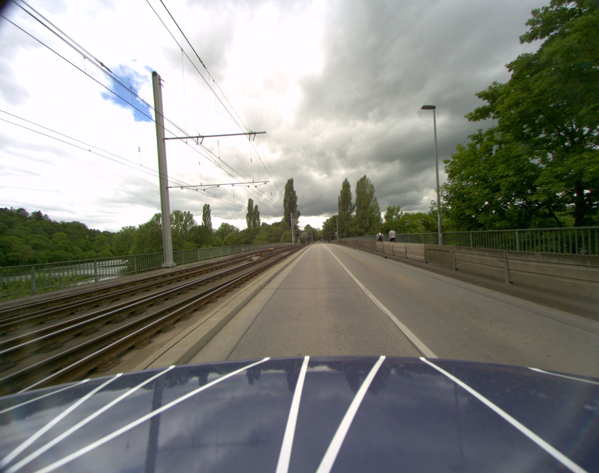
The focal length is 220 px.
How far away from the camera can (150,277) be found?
11575 millimetres

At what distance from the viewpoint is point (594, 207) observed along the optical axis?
26.0 feet

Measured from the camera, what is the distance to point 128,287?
907 centimetres

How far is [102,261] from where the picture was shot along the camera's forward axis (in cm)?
1022

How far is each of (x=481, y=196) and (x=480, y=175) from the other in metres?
1.40

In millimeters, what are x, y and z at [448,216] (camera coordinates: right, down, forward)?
(8215, -1107, 12066)

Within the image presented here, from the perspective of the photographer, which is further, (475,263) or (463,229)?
(463,229)

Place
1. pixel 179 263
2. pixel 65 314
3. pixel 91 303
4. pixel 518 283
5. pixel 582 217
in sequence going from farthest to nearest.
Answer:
pixel 179 263, pixel 582 217, pixel 91 303, pixel 65 314, pixel 518 283

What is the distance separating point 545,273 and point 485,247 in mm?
6941

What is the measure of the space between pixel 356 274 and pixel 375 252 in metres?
8.85

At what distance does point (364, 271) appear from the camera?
9.55 meters

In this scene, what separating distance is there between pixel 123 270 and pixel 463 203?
56.5ft

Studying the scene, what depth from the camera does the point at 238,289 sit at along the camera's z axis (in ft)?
25.0

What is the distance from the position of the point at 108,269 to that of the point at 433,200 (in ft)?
54.3

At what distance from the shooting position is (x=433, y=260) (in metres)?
8.74

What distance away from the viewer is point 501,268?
5.37 m

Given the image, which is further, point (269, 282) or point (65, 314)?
point (269, 282)

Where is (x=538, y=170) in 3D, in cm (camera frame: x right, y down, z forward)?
(884, -243, 803)

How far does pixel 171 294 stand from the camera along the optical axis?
7215 millimetres

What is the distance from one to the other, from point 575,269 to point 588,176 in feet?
18.2

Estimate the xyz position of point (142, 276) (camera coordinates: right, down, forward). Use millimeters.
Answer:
(-8044, 2072, 11784)

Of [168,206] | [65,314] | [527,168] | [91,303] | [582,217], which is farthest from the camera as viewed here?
[168,206]
